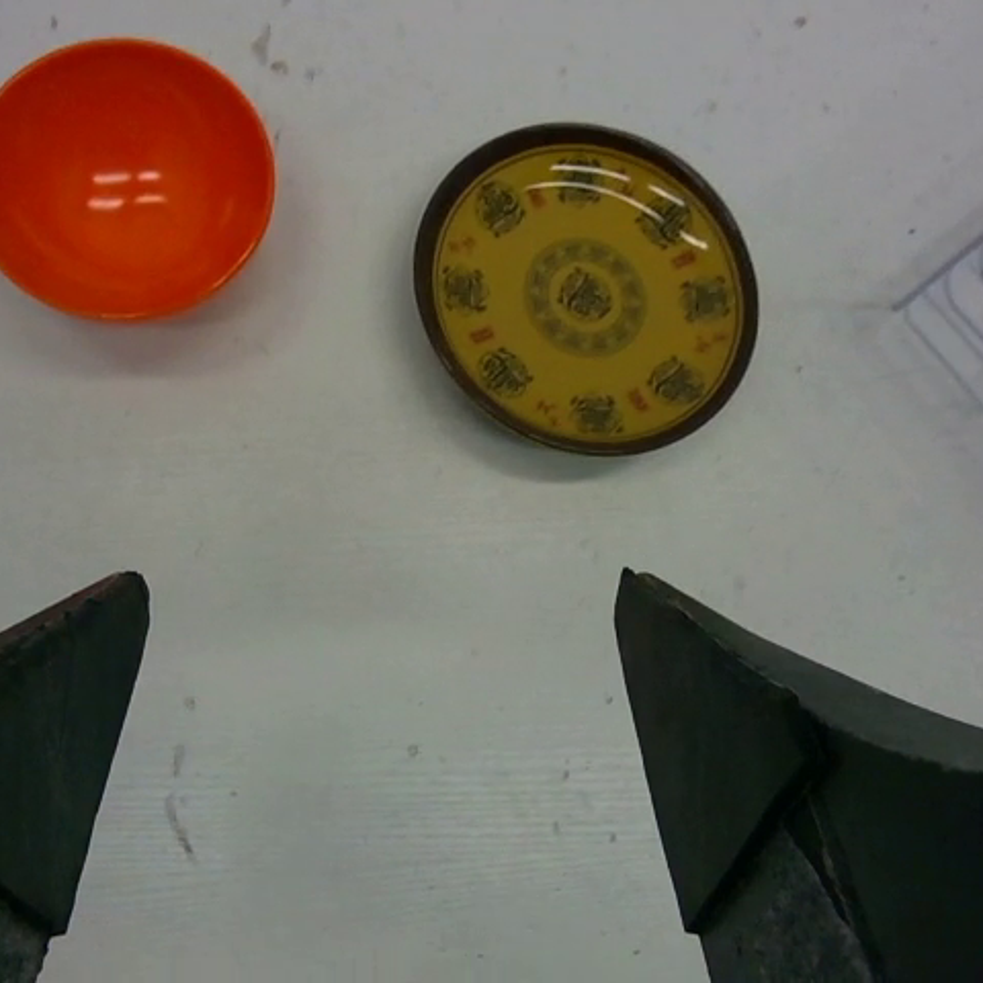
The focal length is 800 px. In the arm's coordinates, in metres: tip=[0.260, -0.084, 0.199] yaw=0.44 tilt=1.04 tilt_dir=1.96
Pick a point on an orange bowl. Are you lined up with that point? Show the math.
Orange bowl: at (121, 162)
Spot straight below the gripper: (354, 647)
Offset right in the image ≈ -0.098 m
Offset up in the image ≈ 0.192 m
Image right, in the arm's axes = (cos(yaw), sin(yaw)) = (cos(0.44), sin(0.44)) = (0.905, 0.426)
Image up, in the arm's axes = (-sin(yaw), cos(yaw)) = (-0.426, 0.905)
Move = offset right × image right + offset up × image up = -0.098 × (0.905, 0.426) + 0.192 × (-0.426, 0.905) = (-0.170, 0.132) m
Goal = tip + move = (0.260, -0.084) + (-0.170, 0.132) = (0.090, 0.048) m
Length of the move = √((-0.170)² + 0.132²) = 0.215 m
Lined up (within 0.02 m)? 0.215 ≥ 0.02, so no
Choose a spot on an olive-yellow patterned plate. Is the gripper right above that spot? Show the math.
Olive-yellow patterned plate: at (584, 281)
Spot straight below the gripper: (354, 647)
Offset right in the image ≈ 0.098 m
Offset up in the image ≈ 0.157 m
Image right, in the arm's axes = (cos(yaw), sin(yaw)) = (cos(0.44), sin(0.44)) = (0.905, 0.426)
Image up, in the arm's axes = (-sin(yaw), cos(yaw)) = (-0.426, 0.905)
Move = offset right × image right + offset up × image up = 0.098 × (0.905, 0.426) + 0.157 × (-0.426, 0.905) = (0.022, 0.184) m
Goal = tip + move = (0.260, -0.084) + (0.022, 0.184) = (0.282, 0.100) m
Length of the move = √(0.022² + 0.184²) = 0.185 m
Lined up (within 0.02 m)? 0.185 ≥ 0.02, so no
